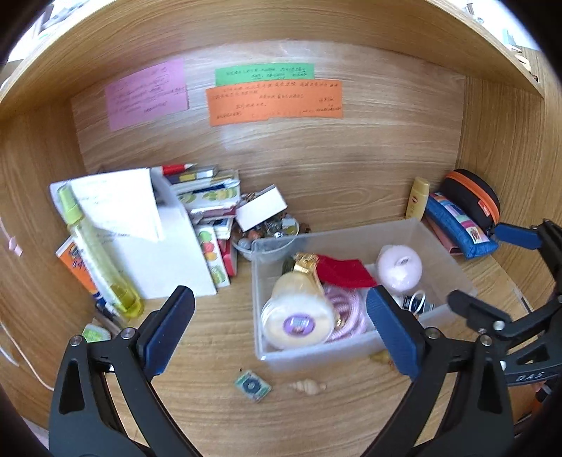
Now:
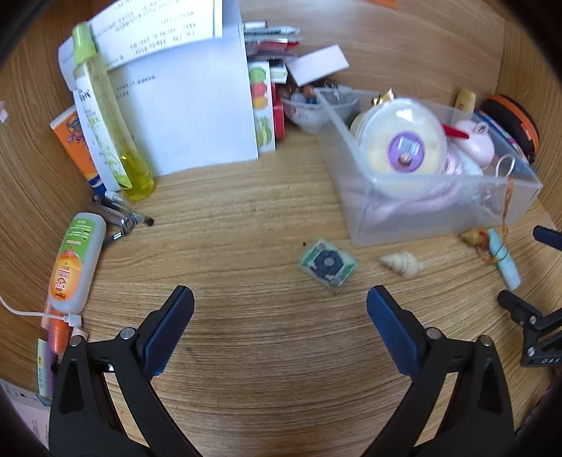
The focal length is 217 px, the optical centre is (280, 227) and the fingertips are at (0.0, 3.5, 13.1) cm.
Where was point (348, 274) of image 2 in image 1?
[263, 393]
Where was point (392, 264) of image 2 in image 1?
[296, 388]
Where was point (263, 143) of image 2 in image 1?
[219, 281]
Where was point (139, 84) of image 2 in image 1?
[120, 236]
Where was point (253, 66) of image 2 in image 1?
[201, 230]
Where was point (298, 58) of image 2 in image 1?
[243, 203]
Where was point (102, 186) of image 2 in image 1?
[102, 299]
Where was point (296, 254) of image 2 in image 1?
[235, 376]
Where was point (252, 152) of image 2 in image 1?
[211, 289]
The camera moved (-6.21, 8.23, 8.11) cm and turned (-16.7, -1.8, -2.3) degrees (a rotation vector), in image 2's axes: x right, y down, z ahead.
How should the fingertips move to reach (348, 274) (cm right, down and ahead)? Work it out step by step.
In image 1: (263, 393)
Lens distortion: too large to triangulate
Estimated depth ≈ 13.6 cm
Right of the camera ≈ 4.5 cm
Down from the camera ≈ 3.1 cm
From the fingertips = (right, down, depth) − fingertips = (4.5, 3.1, 13.6) − (0.0, 3.5, 13.1) = (4.5, -0.4, 0.5) cm
If I closed now, would that point be between the fingertips? maybe
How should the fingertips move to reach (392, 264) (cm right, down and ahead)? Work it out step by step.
In image 1: (296, 388)
Lens distortion: too large to triangulate
Estimated depth ≈ 13.8 cm
Right of the camera ≈ 8.0 cm
Down from the camera ≈ 2.6 cm
From the fingertips = (right, down, depth) − fingertips = (8.0, 2.6, 13.8) − (0.0, 3.5, 13.1) = (8.0, -0.9, 0.7) cm
If I closed now, would that point be between the fingertips? no
